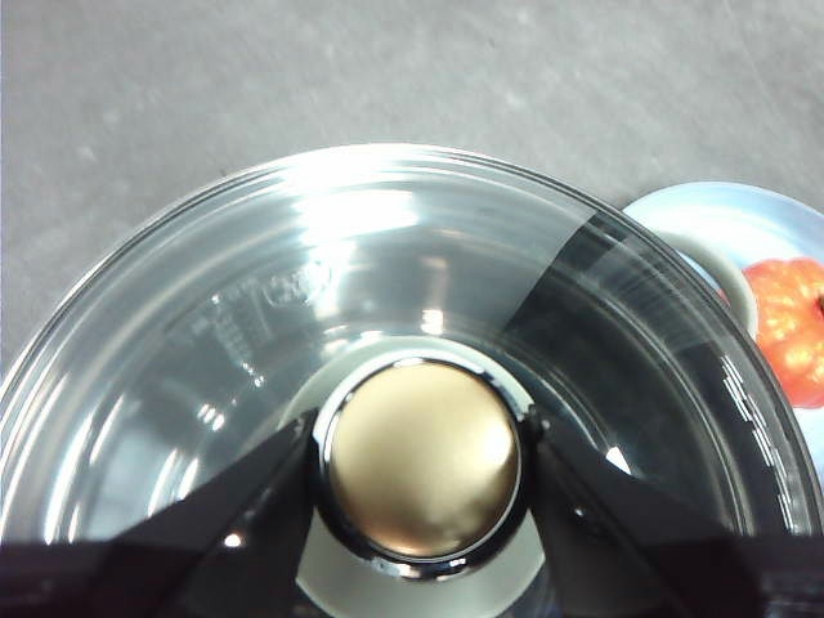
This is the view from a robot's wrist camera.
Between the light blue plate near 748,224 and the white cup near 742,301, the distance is 18.0 cm.
